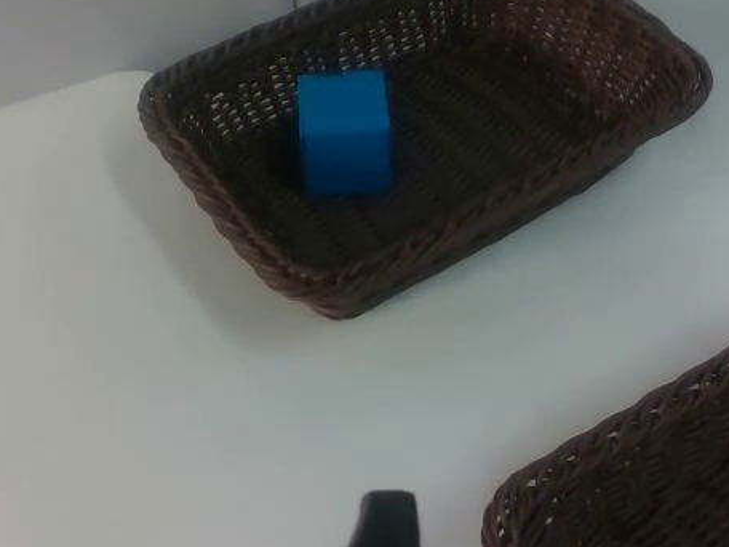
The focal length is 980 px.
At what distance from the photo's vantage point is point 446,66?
0.648 m

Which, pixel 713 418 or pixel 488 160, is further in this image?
pixel 488 160

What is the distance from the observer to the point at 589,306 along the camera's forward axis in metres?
0.549

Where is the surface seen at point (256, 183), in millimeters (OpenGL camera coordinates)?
(-64, 54, -584)

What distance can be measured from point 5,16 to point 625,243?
0.396 m

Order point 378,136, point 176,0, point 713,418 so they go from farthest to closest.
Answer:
point 176,0
point 378,136
point 713,418

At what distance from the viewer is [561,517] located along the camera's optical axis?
0.431m

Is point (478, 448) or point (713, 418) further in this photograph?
point (478, 448)

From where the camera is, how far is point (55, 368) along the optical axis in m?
0.526

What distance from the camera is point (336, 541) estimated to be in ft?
1.529

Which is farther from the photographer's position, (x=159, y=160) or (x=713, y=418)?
(x=159, y=160)

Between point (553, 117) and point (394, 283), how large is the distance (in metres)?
0.188

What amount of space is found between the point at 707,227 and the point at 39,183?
1.329ft

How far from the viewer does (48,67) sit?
2.097 ft

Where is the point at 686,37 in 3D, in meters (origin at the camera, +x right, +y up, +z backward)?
(0.224, 0.164, -0.690)

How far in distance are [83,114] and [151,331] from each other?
0.185 metres

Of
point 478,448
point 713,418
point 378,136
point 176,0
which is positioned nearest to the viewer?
point 713,418

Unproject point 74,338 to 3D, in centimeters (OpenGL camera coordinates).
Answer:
(-15.9, -3.6, -53.7)

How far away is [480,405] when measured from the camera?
51.0cm

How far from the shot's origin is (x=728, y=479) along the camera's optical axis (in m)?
0.474

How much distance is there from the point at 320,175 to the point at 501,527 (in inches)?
9.31

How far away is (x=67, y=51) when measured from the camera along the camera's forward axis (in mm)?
637

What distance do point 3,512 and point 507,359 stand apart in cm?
26.6
